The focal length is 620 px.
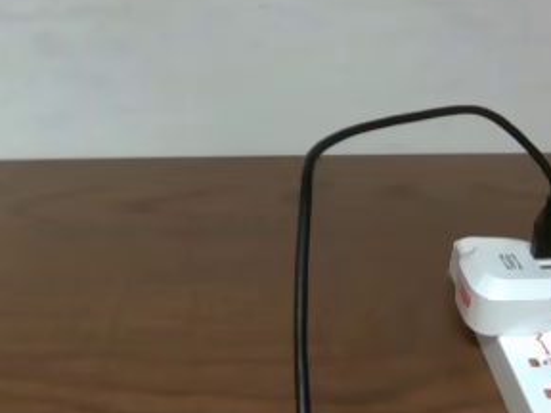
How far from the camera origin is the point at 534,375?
0.307 m

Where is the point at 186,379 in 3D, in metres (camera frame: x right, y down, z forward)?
(-0.050, 0.098, 0.345)

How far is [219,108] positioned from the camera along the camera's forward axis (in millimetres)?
608

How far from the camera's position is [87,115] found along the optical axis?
60.6 cm

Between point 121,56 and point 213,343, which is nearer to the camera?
point 213,343

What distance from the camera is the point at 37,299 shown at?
1.370 ft

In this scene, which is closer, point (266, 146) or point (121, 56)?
point (121, 56)

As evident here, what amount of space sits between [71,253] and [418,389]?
0.278 meters

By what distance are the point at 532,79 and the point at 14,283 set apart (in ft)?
1.606

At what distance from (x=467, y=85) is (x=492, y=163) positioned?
78 millimetres

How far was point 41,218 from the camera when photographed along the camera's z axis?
520mm

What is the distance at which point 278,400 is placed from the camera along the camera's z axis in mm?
328

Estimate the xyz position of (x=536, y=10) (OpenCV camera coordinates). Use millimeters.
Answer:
(233, -174, 568)

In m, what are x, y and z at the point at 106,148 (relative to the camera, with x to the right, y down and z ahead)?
(-0.169, -0.057, 0.623)

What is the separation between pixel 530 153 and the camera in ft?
1.928

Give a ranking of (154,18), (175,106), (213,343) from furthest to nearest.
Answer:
(175,106), (154,18), (213,343)

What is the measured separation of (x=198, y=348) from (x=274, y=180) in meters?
0.237

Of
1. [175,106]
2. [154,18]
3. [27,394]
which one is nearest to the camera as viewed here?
[27,394]

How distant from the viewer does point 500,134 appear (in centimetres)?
61.9

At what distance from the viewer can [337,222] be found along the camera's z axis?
0.500 m

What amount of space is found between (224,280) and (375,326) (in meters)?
0.112

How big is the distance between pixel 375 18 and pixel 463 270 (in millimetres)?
307

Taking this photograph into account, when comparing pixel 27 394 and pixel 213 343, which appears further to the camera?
pixel 213 343
